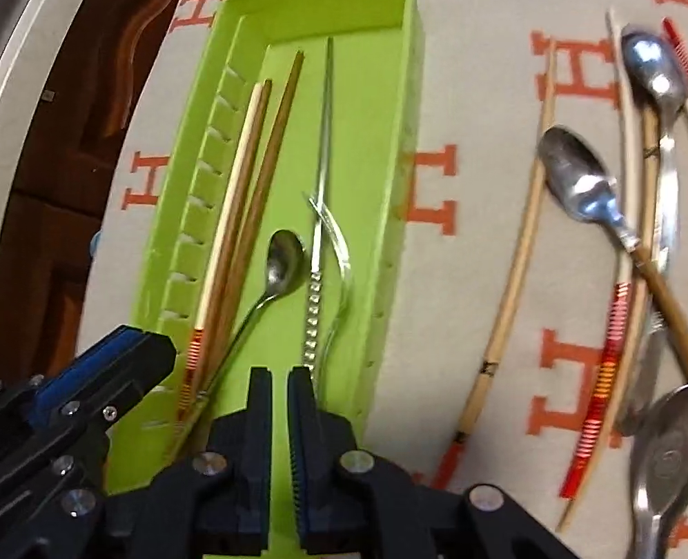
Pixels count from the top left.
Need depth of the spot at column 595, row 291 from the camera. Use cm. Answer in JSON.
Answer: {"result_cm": 15.8}
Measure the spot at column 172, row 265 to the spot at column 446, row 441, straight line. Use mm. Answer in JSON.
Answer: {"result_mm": 157}
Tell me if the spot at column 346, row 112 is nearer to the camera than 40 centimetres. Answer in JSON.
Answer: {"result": true}
